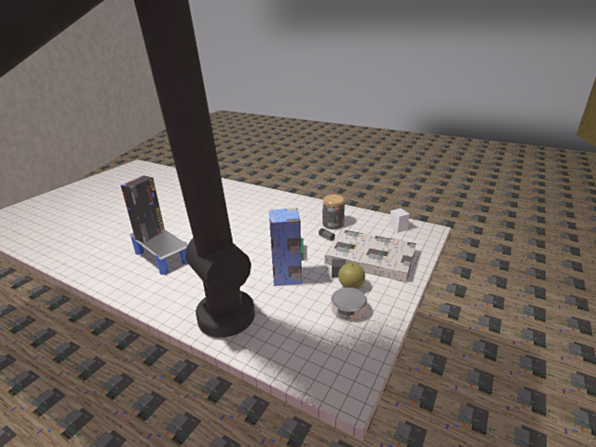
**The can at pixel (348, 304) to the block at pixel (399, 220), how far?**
431 mm

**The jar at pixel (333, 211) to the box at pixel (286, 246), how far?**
324 mm

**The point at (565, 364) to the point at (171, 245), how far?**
1859 mm

